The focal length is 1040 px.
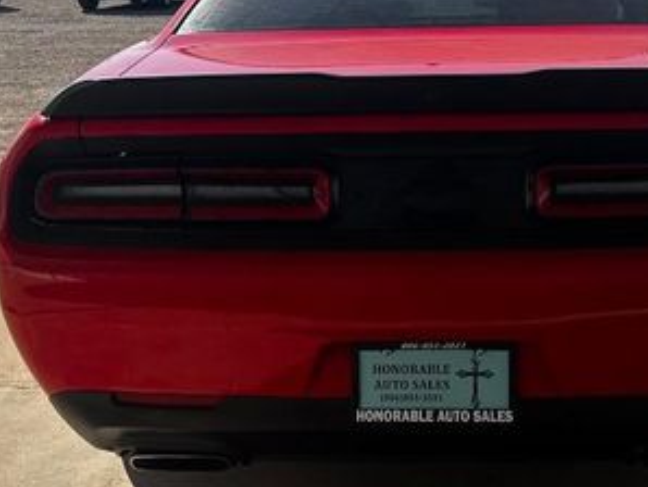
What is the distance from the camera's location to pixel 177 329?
216cm

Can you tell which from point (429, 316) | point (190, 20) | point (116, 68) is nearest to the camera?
point (429, 316)

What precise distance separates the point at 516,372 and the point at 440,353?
159mm

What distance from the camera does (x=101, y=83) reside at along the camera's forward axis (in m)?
2.22

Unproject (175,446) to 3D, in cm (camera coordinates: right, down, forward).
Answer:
(-32, 44, 232)

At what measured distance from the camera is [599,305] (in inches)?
80.1

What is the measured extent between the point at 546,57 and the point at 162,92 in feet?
2.79

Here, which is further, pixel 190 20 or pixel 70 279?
pixel 190 20

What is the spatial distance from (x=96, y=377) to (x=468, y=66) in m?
1.03

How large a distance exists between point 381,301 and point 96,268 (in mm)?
589

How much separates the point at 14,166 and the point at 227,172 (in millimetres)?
475

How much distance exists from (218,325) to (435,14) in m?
1.37

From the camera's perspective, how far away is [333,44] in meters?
2.60

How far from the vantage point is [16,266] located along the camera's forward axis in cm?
224

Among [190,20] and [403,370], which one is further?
[190,20]

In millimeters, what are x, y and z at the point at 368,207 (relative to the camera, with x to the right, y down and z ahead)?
(91, -73, 2092)

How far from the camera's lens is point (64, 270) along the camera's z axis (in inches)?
86.2

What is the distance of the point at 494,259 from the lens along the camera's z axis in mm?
2043

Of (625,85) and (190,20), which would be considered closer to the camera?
(625,85)

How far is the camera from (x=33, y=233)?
7.35 ft

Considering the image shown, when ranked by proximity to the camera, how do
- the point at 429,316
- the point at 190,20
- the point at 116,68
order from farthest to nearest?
the point at 190,20 > the point at 116,68 > the point at 429,316

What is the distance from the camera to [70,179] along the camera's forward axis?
221cm

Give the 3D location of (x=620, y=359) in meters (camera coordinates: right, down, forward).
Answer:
(0.60, 0.23, 2.07)
